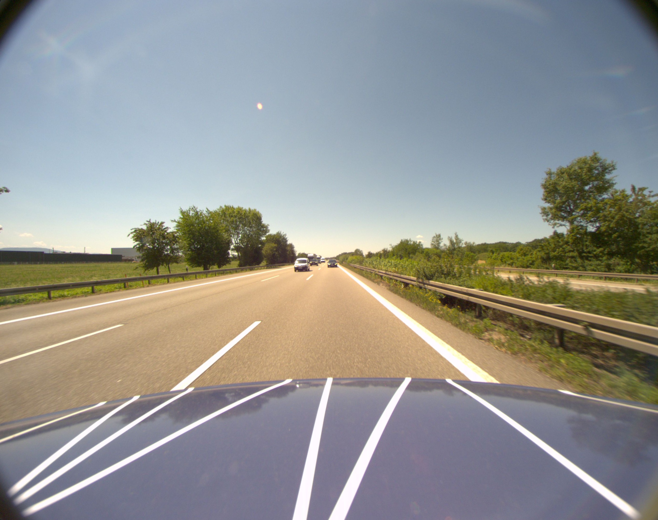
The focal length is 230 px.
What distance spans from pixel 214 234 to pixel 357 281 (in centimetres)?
2741

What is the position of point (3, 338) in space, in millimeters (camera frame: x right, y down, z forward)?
(-7892, 1825, 5581)

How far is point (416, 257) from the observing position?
70.7 metres

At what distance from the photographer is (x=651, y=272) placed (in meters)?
18.5

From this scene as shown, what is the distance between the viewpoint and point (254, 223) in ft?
159

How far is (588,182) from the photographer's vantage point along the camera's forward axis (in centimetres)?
2231

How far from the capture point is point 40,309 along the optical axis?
9365 millimetres

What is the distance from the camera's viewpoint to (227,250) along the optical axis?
3789 cm

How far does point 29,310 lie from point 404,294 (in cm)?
1532

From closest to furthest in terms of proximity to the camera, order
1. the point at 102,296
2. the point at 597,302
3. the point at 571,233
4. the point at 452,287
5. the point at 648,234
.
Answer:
1. the point at 597,302
2. the point at 452,287
3. the point at 102,296
4. the point at 648,234
5. the point at 571,233

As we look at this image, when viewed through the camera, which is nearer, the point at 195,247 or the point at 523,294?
the point at 523,294

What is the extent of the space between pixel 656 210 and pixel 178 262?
45090 mm

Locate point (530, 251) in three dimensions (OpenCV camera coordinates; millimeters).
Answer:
(27874, -1518, 32239)

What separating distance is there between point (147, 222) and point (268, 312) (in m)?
27.7

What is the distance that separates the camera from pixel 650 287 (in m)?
15.8

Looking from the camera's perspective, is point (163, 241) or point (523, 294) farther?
point (163, 241)

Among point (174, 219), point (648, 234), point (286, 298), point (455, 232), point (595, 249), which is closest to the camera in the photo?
point (286, 298)

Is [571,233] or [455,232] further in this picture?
[455,232]

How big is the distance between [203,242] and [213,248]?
1645mm

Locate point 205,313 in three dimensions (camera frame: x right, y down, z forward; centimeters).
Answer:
(-402, 164, 745)

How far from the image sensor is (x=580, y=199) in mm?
23022

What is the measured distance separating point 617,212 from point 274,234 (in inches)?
2834

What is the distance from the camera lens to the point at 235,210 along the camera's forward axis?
48.9m
